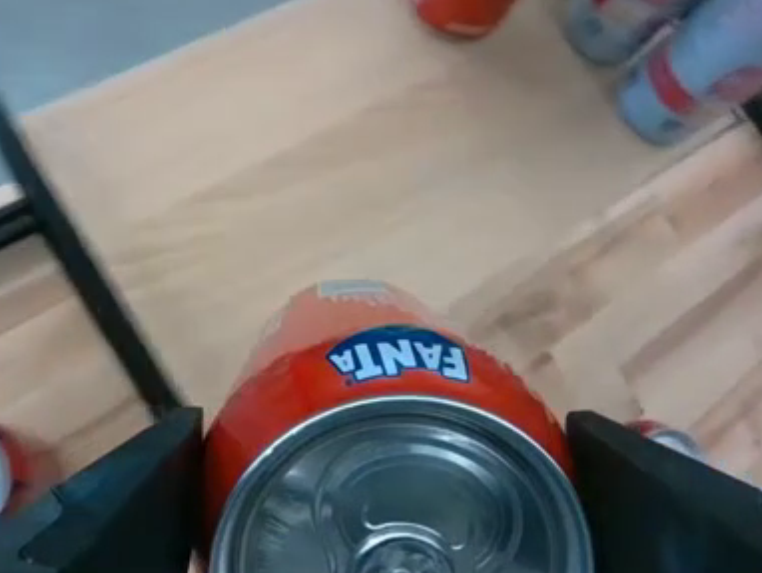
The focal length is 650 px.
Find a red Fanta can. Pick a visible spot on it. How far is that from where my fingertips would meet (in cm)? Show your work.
Where the fingertips would meet: pixel (386, 438), depth ~ 11.0 cm
Red Fanta can: pixel (393, 550), depth ~ 8.9 cm
Forward = object depth - fingertip depth = 8.9 - 11.0 = -2.1 cm
Right of the fingertips ~ -0.1 cm
Down from the fingertips ~ 1.2 cm
Straight-line distance = sqrt(forward**2 + right**2 + down**2) = sqrt((-2.1)**2 + (-0.1)**2 + 1.2**2) = 2.4 cm
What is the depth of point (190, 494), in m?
0.091
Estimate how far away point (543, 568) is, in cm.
9.0
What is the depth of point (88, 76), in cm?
135.9
